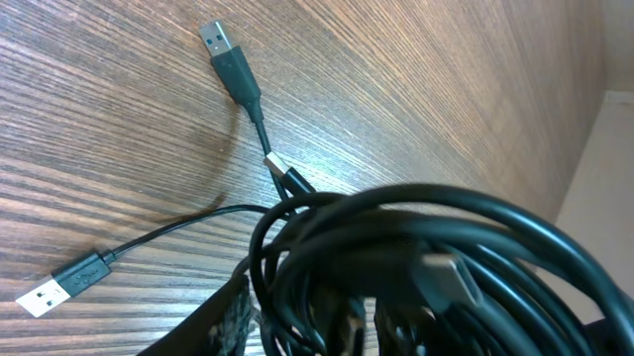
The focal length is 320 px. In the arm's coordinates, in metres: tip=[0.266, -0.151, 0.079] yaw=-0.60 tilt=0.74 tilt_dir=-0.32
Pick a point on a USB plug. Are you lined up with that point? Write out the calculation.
USB plug: pixel (77, 275)
Where the gripper would land if lowered straight down: (314, 292)
Error right in the image ≈ -0.052 m
Error up in the image ≈ -0.019 m (measured parallel to the ground, though from here the point appears above the landing spot)
Image right, in the arm's axes = (cos(yaw), sin(yaw)) = (cos(-0.60), sin(-0.60)) = (0.825, -0.565)
Image up, in the arm's axes = (-sin(yaw), cos(yaw)) = (0.565, 0.825)
Move = error right × image right + error up × image up = -0.052 × (0.825, -0.565) + (-0.019) × (0.565, 0.825) = (-0.054, 0.014) m
New position = tip + move = (0.266, -0.151) + (-0.054, 0.014) = (0.212, -0.137) m
Length of the move = √((-0.054)² + 0.014²) = 0.056 m
Lined up (within 0.02 m)? 0.056 ≥ 0.02, so no
